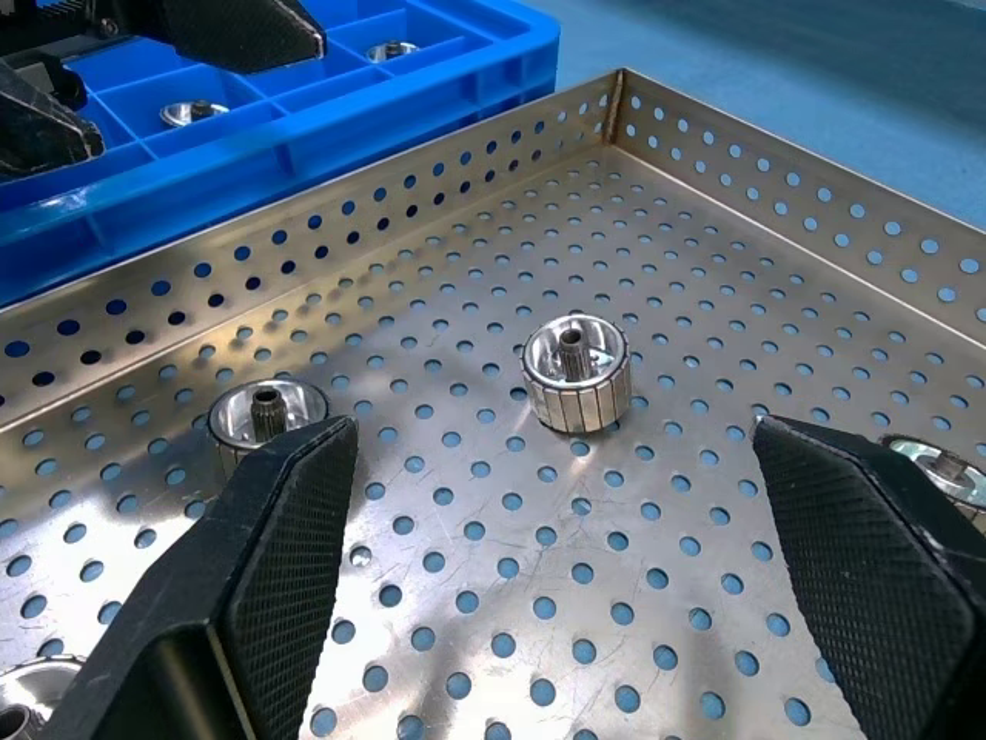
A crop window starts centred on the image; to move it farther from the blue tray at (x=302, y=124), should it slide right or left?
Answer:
right
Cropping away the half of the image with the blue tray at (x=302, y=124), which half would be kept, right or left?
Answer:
right
